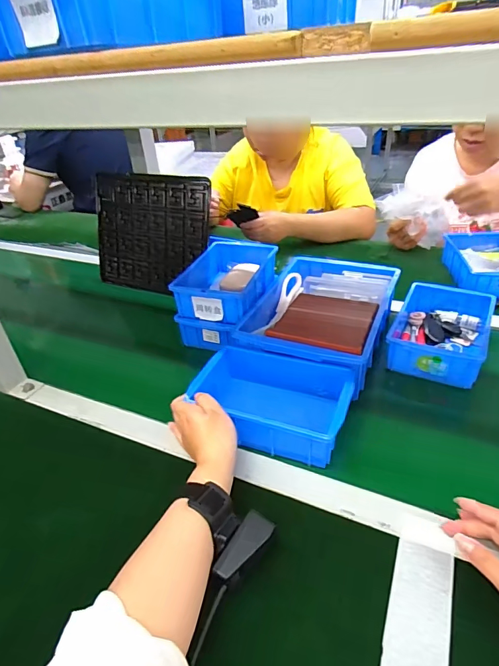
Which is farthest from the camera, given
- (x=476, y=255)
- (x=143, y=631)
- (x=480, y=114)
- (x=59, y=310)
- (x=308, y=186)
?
(x=59, y=310)

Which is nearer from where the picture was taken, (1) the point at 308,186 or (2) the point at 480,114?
(2) the point at 480,114

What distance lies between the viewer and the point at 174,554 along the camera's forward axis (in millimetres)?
357

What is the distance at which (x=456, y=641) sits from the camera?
34.9 centimetres

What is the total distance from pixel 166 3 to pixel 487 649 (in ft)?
2.090

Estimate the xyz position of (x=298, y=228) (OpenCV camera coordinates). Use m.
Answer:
(0.125, -0.264, 1.041)

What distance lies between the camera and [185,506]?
1.309 ft

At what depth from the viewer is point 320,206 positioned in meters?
1.171

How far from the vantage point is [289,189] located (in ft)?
3.932

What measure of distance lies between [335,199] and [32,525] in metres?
1.029

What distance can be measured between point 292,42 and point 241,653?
47.3cm

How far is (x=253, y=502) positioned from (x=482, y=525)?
22.6cm

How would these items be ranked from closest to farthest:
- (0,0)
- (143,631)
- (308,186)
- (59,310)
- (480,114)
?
(143,631), (0,0), (480,114), (308,186), (59,310)

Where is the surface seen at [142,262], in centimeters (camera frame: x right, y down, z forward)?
(-23.9, -15.7, 91.6)

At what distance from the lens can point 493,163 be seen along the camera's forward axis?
1004 mm

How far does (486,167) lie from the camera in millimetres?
1006

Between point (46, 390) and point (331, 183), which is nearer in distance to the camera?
point (46, 390)

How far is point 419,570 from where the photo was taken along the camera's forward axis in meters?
0.396

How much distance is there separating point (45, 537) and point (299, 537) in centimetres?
29.4

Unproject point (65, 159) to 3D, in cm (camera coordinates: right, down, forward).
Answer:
(-70.4, -66.4, 156.8)

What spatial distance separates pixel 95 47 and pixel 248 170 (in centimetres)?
94.9

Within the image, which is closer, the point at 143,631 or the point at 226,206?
the point at 143,631

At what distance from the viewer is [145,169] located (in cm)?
88.0
